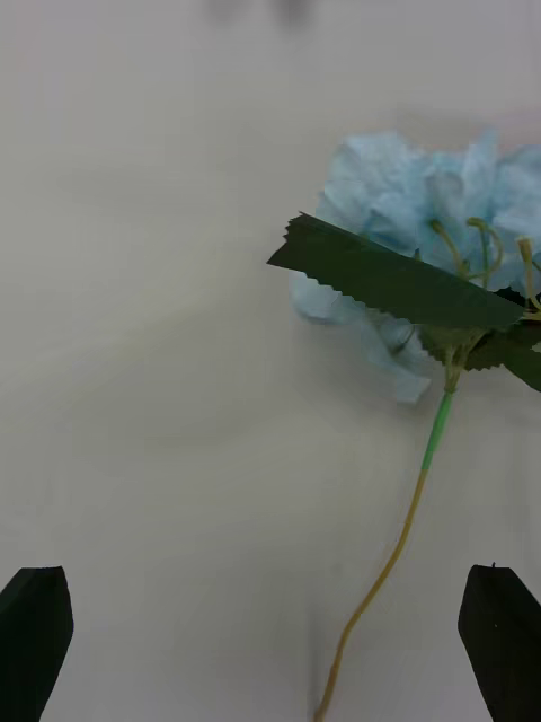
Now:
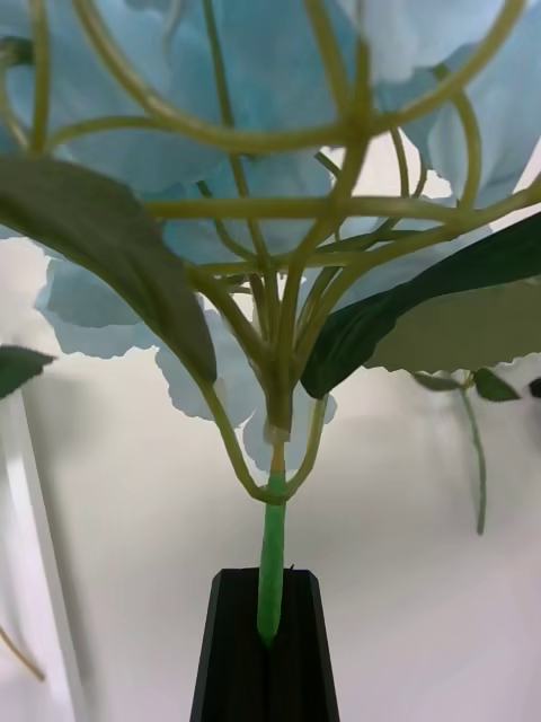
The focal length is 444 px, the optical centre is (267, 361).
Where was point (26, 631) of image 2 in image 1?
out of view
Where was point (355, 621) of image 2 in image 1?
out of view
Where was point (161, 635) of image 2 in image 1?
out of view
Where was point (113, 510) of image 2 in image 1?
out of view
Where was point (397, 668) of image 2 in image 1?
out of view
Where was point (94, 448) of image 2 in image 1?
out of view
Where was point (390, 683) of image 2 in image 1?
out of view
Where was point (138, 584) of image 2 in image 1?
out of view
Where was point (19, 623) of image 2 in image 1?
out of view
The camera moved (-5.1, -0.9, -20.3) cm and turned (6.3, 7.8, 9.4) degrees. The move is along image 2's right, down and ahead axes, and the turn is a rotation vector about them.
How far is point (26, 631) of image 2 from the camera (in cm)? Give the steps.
Same point in image 1: out of view, so can't triangulate
Estimated depth ≈ 34.5 cm
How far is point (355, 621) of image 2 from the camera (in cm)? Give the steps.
Same point in image 1: out of view, so can't triangulate
Estimated depth ≈ 42.6 cm
